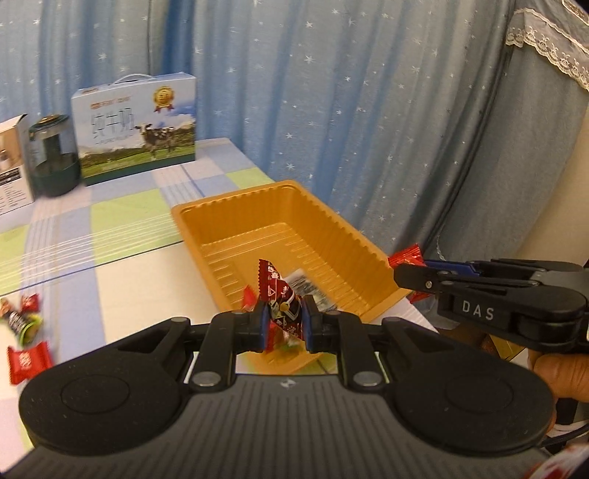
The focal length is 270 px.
Between point (x=411, y=18) and point (x=295, y=405), which is further from where the shot was taken? Answer: point (x=411, y=18)
Point (x=195, y=231) and point (x=101, y=314): which of them is farther from the lens? Answer: point (x=195, y=231)
Checking: how far is point (x=452, y=62) from point (x=176, y=325) in cm? Just the number. Answer: 109.8
Does the camera see point (x=176, y=325) at a greater distance than point (x=452, y=62)? Return a boolean. Answer: False
For this image, is point (x=87, y=230) less than 20 cm away from the camera? Return a boolean. Answer: False
